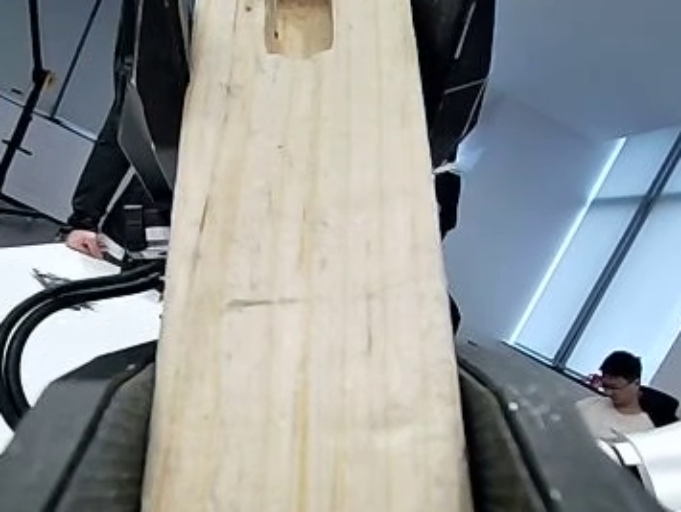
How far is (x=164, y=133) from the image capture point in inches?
4.44

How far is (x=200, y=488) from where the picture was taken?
69mm

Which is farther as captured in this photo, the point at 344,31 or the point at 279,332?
the point at 344,31

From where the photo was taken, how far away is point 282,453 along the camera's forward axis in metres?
0.07

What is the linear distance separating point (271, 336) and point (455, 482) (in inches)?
1.24

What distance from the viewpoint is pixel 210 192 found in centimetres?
9.5

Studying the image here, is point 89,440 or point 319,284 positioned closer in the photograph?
point 89,440

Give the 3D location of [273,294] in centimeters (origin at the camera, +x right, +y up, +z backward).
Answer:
(-1.0, -0.6, -8.5)

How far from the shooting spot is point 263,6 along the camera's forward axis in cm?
11.8

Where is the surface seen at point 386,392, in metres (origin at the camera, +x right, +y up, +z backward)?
(0.006, -0.018, -0.076)

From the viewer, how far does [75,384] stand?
7.2cm

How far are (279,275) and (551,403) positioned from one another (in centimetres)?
4.2

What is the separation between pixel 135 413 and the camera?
7.3 centimetres

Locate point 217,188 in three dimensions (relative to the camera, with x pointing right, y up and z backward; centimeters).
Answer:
(-2.0, 1.1, -9.6)

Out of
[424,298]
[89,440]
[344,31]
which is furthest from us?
[344,31]

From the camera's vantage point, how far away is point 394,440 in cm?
7.2

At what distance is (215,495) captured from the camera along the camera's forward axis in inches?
2.68

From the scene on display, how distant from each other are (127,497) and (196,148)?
5.8cm

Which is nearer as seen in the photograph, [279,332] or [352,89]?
[279,332]

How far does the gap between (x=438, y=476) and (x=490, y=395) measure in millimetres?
12

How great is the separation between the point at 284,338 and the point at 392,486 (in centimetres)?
2.5

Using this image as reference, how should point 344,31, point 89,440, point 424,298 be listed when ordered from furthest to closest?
point 344,31, point 424,298, point 89,440

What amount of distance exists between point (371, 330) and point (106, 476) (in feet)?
0.13
